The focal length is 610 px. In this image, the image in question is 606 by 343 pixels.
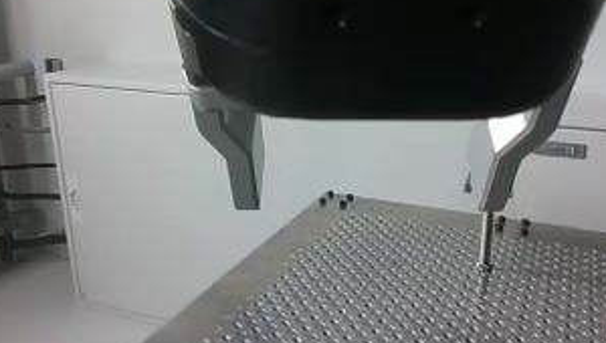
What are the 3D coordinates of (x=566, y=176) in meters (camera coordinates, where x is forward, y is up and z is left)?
(1.183, -0.010, -0.514)

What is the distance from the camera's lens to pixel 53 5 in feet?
6.422

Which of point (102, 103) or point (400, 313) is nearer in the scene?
point (400, 313)

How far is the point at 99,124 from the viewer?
1.665 m

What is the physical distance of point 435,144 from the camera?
1283mm

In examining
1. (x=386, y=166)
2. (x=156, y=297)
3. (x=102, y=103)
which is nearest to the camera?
(x=386, y=166)

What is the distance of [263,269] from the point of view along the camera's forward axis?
2.194 ft

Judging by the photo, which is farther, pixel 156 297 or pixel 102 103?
pixel 156 297

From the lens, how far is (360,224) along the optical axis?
2.582 ft

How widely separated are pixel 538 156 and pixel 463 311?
0.708 metres

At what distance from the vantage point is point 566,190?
1188mm

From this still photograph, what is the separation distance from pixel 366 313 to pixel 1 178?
2037 mm

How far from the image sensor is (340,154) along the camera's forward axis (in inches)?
54.40

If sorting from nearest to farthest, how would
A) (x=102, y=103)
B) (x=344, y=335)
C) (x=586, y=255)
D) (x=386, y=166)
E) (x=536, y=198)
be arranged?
(x=344, y=335) < (x=586, y=255) < (x=536, y=198) < (x=386, y=166) < (x=102, y=103)

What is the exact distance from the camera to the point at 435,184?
4.280 ft

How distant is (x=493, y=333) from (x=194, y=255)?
47.31 inches

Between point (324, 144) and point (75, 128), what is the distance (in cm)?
74.5

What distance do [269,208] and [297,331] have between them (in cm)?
95.8

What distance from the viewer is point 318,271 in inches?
26.18

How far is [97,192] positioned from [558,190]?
120.8 centimetres

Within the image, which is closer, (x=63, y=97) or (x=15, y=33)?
(x=63, y=97)

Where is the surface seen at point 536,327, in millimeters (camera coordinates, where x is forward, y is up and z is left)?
(557, -143, -213)

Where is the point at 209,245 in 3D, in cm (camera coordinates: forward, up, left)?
(162.3, -19.4, 24.6)
